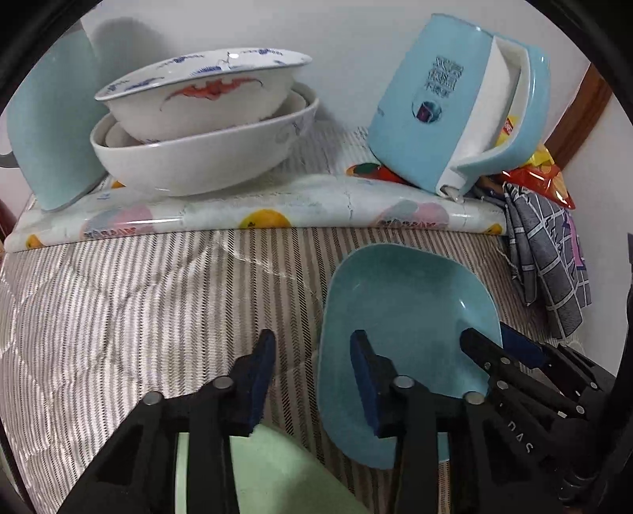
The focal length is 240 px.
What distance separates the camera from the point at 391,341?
6.12 inches

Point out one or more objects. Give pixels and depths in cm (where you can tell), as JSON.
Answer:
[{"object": "light blue kettle", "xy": [459, 119], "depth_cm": 15.3}, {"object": "light blue jug", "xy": [52, 131]}, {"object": "green plate", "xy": [269, 475], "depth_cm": 9.2}, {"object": "fruit-print mat", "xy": [257, 214], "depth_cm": 16.3}, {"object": "teal square plate", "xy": [408, 316], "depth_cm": 16.4}]

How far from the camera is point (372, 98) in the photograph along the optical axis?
263 millimetres

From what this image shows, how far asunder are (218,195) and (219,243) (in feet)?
0.12

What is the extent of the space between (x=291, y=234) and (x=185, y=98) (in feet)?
0.40

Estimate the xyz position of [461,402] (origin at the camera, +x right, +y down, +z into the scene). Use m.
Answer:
(0.054, 0.046, 0.067)

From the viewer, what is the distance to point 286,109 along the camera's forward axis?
15.9cm

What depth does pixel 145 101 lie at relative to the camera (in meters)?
0.09

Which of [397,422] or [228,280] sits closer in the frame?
[397,422]

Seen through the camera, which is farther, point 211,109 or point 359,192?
point 359,192

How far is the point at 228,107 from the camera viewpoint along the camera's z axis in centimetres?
11.3

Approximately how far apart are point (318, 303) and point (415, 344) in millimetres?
75

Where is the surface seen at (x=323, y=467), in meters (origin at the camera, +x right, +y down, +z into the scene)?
(0.005, 0.089, 0.086)

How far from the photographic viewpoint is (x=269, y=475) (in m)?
0.09

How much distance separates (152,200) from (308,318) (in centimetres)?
14.9

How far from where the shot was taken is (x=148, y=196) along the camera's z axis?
0.16 m

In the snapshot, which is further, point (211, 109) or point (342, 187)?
point (342, 187)

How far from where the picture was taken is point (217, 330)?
14.1 cm
